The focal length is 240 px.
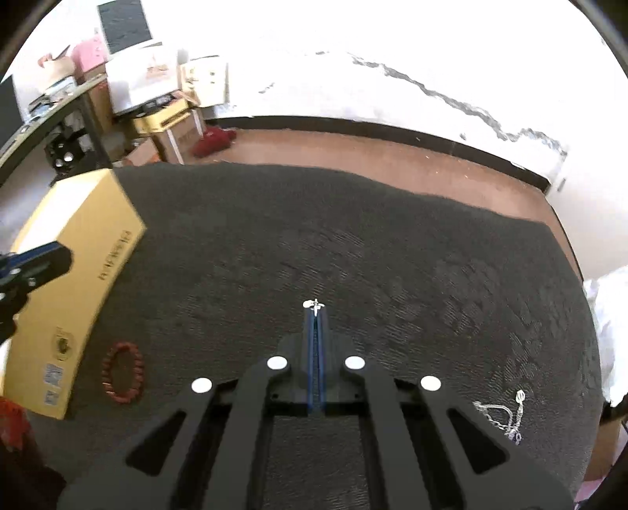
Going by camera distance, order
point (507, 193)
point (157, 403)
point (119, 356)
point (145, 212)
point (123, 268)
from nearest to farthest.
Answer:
point (157, 403) < point (119, 356) < point (123, 268) < point (145, 212) < point (507, 193)

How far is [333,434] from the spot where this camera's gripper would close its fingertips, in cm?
9.6

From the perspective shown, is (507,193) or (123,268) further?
(507,193)

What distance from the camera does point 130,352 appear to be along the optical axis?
6.87 inches

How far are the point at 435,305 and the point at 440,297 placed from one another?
0.011 meters

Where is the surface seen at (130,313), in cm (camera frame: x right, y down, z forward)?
(-20.3, 6.2, 20.0)

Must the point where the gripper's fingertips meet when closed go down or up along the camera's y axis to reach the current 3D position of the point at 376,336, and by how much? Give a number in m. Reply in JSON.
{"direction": "down", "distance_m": 0.030}

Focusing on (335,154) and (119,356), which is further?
(335,154)

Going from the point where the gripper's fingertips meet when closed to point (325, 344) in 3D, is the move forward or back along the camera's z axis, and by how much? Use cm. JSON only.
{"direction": "back", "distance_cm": 3.8}

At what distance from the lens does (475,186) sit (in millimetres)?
1040

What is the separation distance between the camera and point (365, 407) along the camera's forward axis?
6.1 centimetres

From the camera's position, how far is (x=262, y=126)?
4.615ft

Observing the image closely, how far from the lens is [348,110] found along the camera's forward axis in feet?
3.954

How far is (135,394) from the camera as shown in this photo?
149 mm

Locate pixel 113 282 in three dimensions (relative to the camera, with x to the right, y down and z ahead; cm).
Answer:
(-25.6, 3.2, 22.3)

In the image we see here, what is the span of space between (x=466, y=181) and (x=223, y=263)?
129.8 centimetres

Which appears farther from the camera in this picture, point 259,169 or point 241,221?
point 259,169

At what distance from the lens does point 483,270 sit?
22.2cm

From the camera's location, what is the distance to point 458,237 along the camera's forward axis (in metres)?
0.251

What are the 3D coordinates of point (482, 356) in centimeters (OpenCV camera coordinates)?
(15.3, 9.1, 16.7)

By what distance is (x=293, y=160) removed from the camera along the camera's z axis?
3.814 feet

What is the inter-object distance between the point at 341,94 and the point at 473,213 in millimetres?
1216

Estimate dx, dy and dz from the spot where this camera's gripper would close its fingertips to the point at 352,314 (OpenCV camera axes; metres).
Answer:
(0.031, 0.013, 0.073)

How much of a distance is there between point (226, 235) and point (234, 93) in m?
1.495

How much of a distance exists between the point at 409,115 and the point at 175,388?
1.480m

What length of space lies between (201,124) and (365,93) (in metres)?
1.010

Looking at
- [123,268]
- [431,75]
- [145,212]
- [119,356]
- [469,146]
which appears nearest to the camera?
[119,356]
